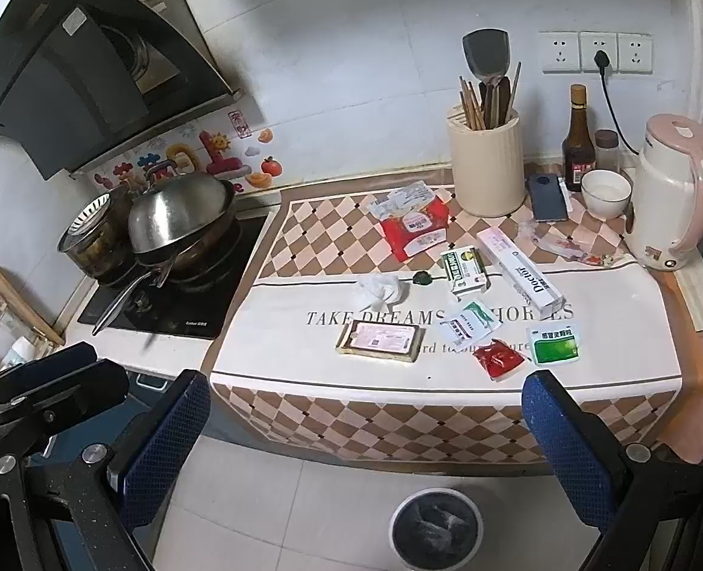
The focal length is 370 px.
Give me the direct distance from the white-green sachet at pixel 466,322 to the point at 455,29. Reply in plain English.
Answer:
A string stretched from the white-green sachet at pixel 466,322 to the point at 455,29 would measure 56.1 cm.
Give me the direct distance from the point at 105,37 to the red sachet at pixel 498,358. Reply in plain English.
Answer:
A string stretched from the point at 105,37 to the red sachet at pixel 498,358 would measure 88.8 cm.
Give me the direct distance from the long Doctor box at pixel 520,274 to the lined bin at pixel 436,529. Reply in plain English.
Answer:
A string stretched from the long Doctor box at pixel 520,274 to the lined bin at pixel 436,529 would measure 81.9 cm.
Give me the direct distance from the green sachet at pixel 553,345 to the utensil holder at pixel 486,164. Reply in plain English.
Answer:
A string stretched from the green sachet at pixel 553,345 to the utensil holder at pixel 486,164 would measure 35.1 cm.
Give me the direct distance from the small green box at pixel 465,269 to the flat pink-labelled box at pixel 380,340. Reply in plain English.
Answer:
A string stretched from the small green box at pixel 465,269 to the flat pink-labelled box at pixel 380,340 would measure 20.1 cm.
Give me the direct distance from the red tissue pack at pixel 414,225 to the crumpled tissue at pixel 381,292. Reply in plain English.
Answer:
A string stretched from the red tissue pack at pixel 414,225 to the crumpled tissue at pixel 381,292 would measure 18.2 cm.
